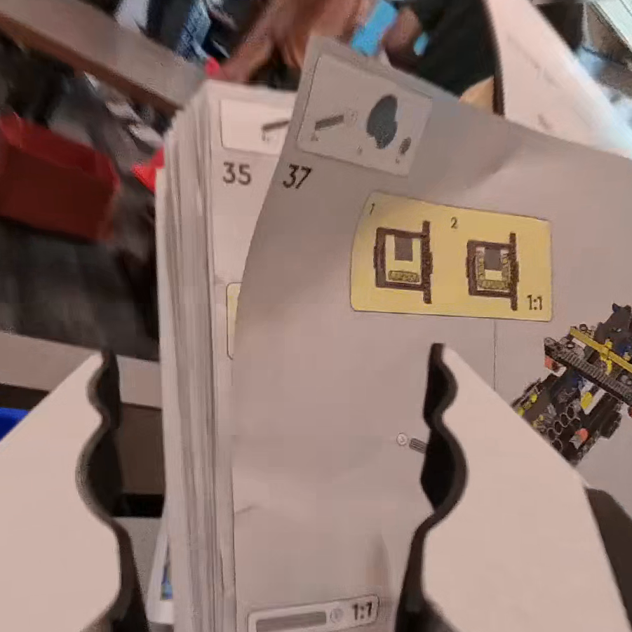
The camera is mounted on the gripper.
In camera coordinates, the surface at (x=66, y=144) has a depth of two hundred thirty-one centimetres.
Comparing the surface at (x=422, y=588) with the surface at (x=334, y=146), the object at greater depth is the surface at (x=334, y=146).
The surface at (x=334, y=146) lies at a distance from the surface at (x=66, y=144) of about two hundred forty-two centimetres.
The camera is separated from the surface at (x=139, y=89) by one hundred forty-four centimetres.
